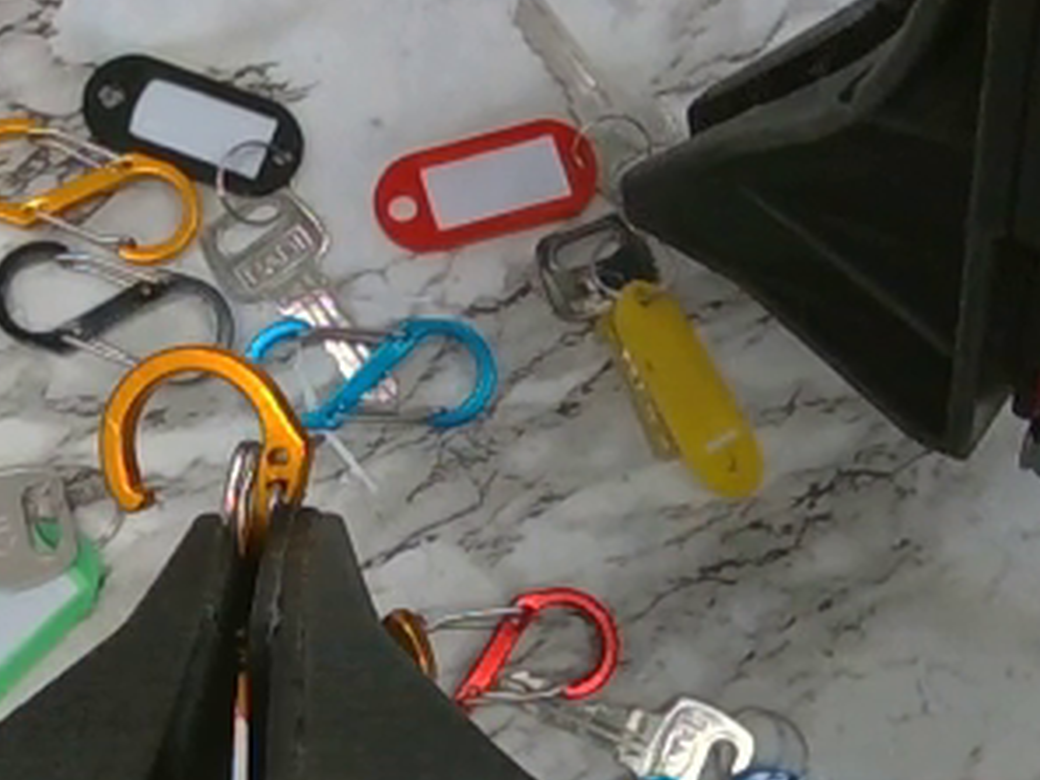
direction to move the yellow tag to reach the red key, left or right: left
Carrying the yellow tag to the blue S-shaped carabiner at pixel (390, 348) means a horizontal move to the left in the frame.
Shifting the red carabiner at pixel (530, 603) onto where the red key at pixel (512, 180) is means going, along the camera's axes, 0.1 cm to the left, 8.8 cm up and 1.8 cm forward.
